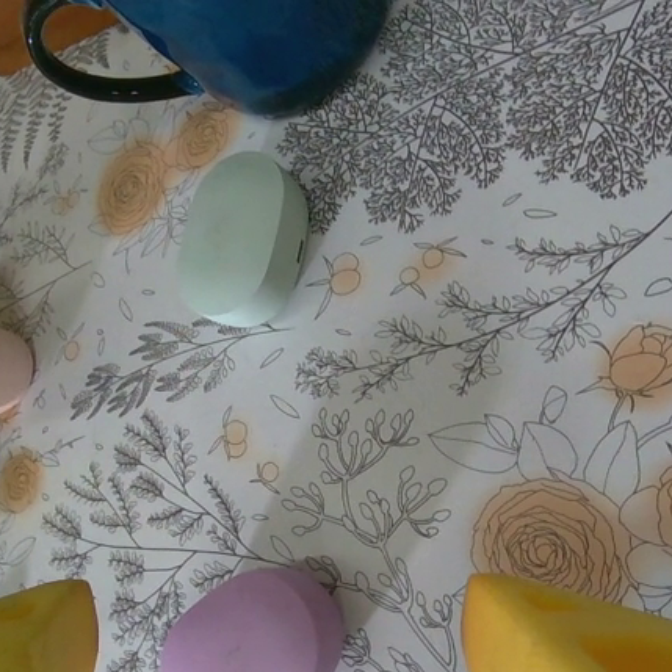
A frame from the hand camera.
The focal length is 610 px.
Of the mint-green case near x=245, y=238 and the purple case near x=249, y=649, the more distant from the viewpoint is the mint-green case.
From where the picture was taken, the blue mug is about 19.5 centimetres away.
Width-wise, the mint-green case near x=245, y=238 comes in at 4.3 centimetres.
